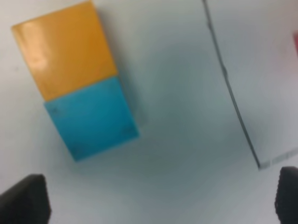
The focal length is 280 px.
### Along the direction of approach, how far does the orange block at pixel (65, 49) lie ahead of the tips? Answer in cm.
5.0 centimetres.

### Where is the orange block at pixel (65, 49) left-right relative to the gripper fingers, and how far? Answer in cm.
Left: 4.4 centimetres.

